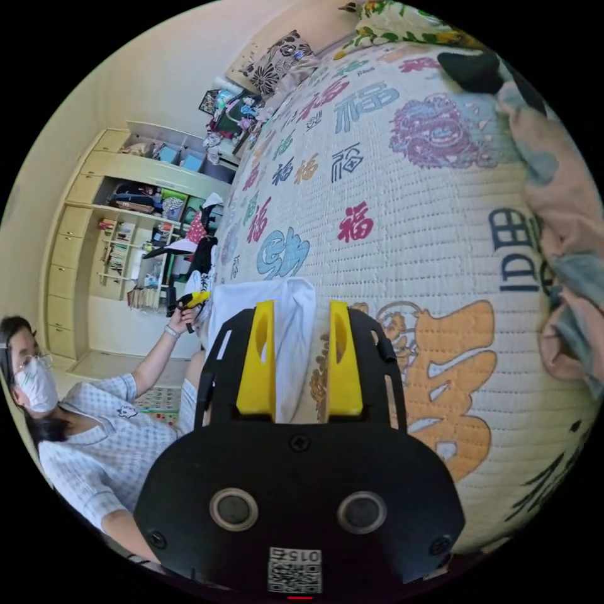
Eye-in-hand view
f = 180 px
What depth does the camera see the spot at pixel column 341, row 231 at? Answer in a sentence.

The range from the camera to the spot at pixel column 341, row 231 is 0.184m.

How far into the scene is the spot at pixel column 295, row 348, counting from the camera? Answer in a sentence.

From the look of it, the spot at pixel column 295, row 348 is 0.212m from the camera.

Is the gap between the camera and the spot at pixel column 247, row 350 smaller than 0.2m? Write 1 for yes and 0 for no.

1

From where this photo was taken, how far away is the spot at pixel column 234, row 249? Answer in a sentence.

From the look of it, the spot at pixel column 234, row 249 is 0.497m from the camera.

From the camera, how far is the spot at pixel column 252, row 382? Answer in a sentence.

The spot at pixel column 252, row 382 is at a depth of 0.067m.

Tell me the distance from the viewpoint to the spot at pixel column 376, row 244. Answer in a sentence.

From the lens, the spot at pixel column 376, row 244 is about 0.148m away.

Give the depth of the spot at pixel column 347, row 361 relative to the camera. Answer in a sentence.

The camera sees the spot at pixel column 347, row 361 at a depth of 0.075m.

